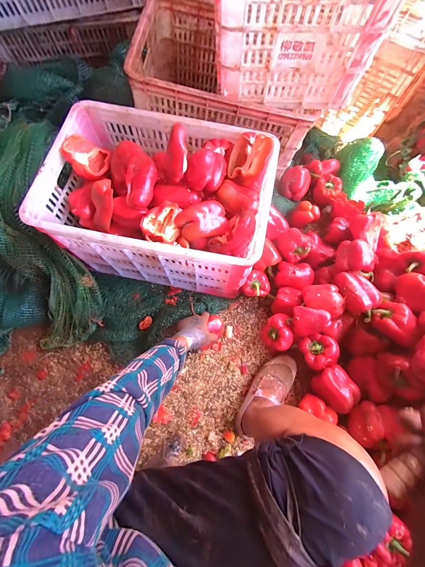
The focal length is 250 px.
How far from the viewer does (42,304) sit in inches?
27.08

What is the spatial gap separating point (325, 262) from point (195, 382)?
532 millimetres

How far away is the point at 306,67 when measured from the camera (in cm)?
55.1

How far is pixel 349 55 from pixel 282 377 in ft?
2.455

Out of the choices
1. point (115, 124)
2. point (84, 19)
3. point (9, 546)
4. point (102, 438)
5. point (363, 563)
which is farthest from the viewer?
point (84, 19)

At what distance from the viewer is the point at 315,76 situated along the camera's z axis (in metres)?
0.569

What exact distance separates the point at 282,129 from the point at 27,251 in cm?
74.2

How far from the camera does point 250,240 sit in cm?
58.1

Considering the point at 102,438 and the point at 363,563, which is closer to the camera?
the point at 102,438

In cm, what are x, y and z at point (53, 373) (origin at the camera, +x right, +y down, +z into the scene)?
(-44.3, 25.0, 68.7)

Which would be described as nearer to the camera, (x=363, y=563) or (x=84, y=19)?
(x=363, y=563)

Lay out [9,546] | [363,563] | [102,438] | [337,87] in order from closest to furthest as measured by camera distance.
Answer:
[9,546]
[102,438]
[363,563]
[337,87]

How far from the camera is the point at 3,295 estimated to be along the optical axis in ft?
2.208

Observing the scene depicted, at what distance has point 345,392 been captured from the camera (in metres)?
0.593

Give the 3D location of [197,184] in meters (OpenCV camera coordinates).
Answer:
(-0.037, -0.242, 0.601)

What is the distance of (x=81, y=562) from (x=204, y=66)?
1.194m

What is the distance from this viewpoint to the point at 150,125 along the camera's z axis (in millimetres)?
633

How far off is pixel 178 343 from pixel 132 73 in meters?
0.664

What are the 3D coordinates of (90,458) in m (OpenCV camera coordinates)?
(-0.114, 0.164, 0.232)

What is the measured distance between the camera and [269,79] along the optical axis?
58.1 centimetres

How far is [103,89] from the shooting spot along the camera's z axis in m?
0.815

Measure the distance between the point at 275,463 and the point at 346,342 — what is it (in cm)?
51.0

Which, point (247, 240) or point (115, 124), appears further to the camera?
point (115, 124)
